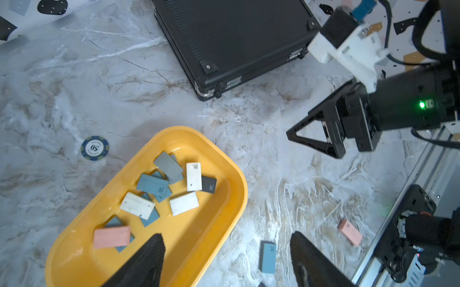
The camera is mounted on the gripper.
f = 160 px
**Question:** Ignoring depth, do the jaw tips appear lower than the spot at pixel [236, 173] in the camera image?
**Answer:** yes

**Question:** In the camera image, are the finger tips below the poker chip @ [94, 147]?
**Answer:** yes

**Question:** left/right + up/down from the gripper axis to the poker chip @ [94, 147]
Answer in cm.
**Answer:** 22.2 cm to the left / 3.2 cm down

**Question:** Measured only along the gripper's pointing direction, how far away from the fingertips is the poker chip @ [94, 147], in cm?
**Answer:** 18.0 cm

